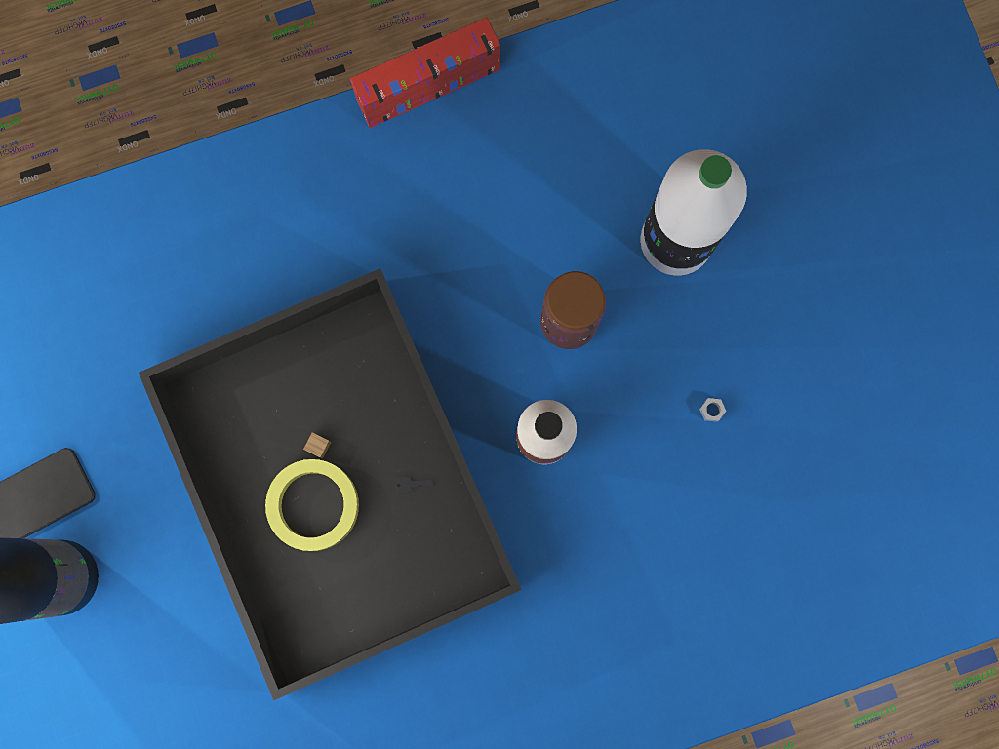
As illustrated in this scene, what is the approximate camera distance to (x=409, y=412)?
167.3 centimetres

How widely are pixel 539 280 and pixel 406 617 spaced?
429mm

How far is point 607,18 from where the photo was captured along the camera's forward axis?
173.8 centimetres

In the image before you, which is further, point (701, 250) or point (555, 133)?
point (555, 133)

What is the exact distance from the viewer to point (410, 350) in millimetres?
1610

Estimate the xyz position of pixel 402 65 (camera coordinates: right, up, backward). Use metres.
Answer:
(-0.113, 0.359, -1.641)

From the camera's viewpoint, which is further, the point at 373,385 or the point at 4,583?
the point at 373,385

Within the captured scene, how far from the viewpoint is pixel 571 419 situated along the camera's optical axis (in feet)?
5.128

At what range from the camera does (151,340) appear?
5.534 ft

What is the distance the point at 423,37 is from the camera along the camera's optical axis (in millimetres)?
2617

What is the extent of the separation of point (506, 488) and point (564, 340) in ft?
0.624

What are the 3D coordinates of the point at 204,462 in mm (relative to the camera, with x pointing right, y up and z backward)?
(-348, -104, -1665)

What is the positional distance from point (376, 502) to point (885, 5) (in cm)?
87.1

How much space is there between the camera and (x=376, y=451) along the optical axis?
1667 mm

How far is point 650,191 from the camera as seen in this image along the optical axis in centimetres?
171.1

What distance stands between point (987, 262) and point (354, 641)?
2.884 feet

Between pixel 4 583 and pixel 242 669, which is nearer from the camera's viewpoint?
pixel 4 583
